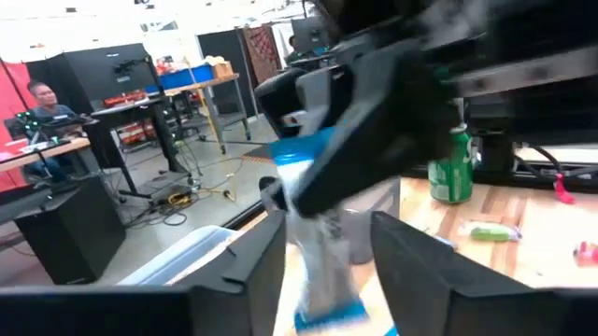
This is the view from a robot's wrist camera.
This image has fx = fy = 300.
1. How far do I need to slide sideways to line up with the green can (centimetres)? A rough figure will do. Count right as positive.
22
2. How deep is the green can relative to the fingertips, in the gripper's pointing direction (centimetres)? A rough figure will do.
34
